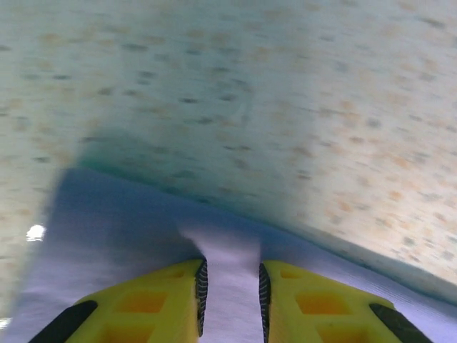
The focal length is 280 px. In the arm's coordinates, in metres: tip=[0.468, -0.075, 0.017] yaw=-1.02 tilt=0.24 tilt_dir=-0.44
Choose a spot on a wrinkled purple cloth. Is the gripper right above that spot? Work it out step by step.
Wrinkled purple cloth: at (116, 230)
Spot straight below the gripper: (231, 269)
Error right in the picture ~ -0.035 m
Error up in the picture ~ 0.019 m
Picture right, in the arm's axes = (cos(yaw), sin(yaw)) = (cos(-1.02), sin(-1.02)) = (0.523, -0.852)
Picture up, in the arm's axes = (-sin(yaw), cos(yaw)) = (0.852, 0.523)
Move = error right * picture right + error up * picture up = -0.035 * (0.523, -0.852) + 0.019 * (0.852, 0.523) = (-0.002, 0.040) m
Target = tip + move = (0.468, -0.075) + (-0.002, 0.040) = (0.466, -0.035) m
Length of the move = sqrt((-0.002)**2 + 0.040**2) = 0.040 m
Lined up (within 0.02 m)? 0.040 >= 0.02, so no
